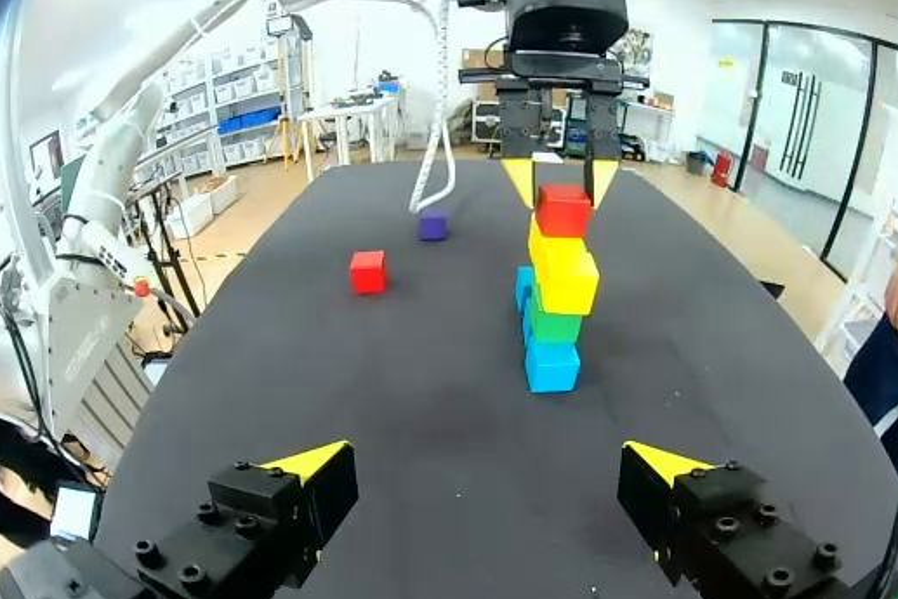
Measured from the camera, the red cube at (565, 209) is 0.235 meters away.
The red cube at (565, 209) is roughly 0.037 meters across.
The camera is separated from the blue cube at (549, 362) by 0.241 meters.
